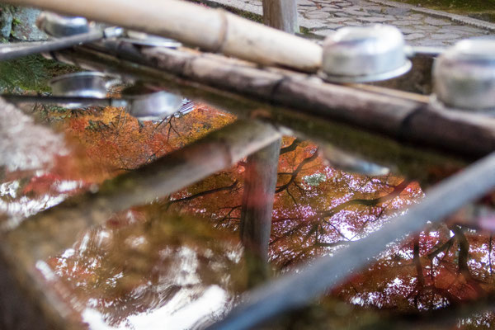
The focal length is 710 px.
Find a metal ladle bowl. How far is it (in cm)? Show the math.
Position in the image: (364, 54)
Endpoints: (322, 59), (405, 49)
Size in pixels = sqrt((405 - 322)^2 + (59 - 49)^2) = 84 px
Actual size: about 9.0 cm
Depth = focal length * actual size / size in pixels = 710 * 9.0 / 84 = 76.1 cm
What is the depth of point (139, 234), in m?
0.64
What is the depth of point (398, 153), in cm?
69.8
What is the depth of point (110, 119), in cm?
86.9
